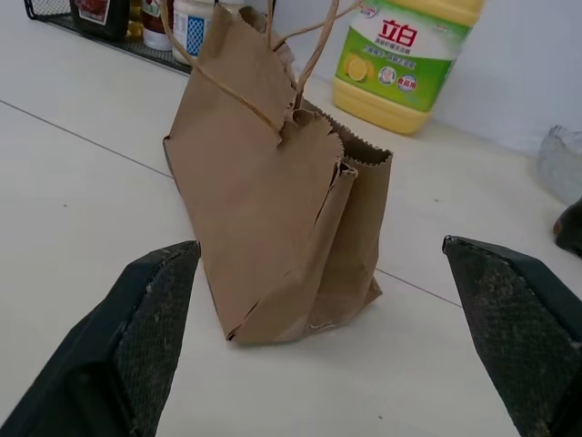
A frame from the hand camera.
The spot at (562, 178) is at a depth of 17 inches.
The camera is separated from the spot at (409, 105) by 18 inches.
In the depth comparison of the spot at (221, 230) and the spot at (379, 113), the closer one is the spot at (221, 230).
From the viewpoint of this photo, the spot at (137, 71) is 18 inches away.
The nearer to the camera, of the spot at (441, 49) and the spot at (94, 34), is the spot at (441, 49).
